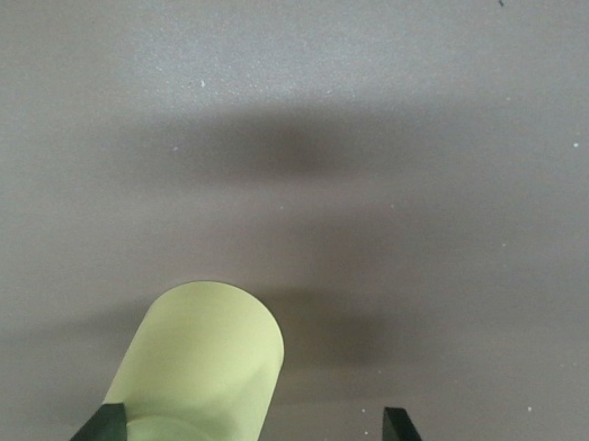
- Is the yellow cup at a distance of less than 0.05 metres from the tips of the gripper fingers?
A: Yes
B: No
- A
